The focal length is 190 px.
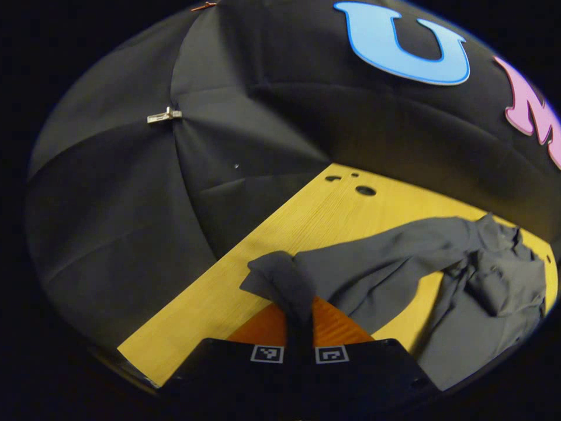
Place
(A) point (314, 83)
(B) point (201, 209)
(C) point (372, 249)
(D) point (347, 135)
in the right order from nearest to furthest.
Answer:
(C) point (372, 249), (A) point (314, 83), (D) point (347, 135), (B) point (201, 209)

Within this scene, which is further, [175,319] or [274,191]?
[274,191]

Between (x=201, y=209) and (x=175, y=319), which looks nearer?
(x=175, y=319)

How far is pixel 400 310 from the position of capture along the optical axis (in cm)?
17.1

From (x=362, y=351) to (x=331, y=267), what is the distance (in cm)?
18.7

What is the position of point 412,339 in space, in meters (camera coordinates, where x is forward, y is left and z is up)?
(0.136, -0.162, -0.188)

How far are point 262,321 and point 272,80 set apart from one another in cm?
57.1

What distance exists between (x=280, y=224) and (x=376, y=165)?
340mm

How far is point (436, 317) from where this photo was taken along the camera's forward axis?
0.15 meters

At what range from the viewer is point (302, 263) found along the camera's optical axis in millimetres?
243

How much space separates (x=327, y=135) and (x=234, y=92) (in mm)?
316

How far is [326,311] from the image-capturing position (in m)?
0.11

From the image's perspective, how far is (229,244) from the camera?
0.64 m

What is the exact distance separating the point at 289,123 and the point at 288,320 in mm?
530

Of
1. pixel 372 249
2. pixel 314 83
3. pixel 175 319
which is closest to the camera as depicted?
pixel 175 319

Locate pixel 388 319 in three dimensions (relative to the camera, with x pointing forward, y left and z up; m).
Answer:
(0.164, -0.128, -0.153)

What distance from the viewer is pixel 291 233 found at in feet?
1.10

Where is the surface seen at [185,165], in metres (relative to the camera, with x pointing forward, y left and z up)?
(0.479, 0.277, 0.148)

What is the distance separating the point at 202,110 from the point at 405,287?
25.29 inches

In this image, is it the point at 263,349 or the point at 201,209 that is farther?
the point at 201,209

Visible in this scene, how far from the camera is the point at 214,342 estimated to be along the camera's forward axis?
66 millimetres

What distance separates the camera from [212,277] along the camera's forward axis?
9.97 inches

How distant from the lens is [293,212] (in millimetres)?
389
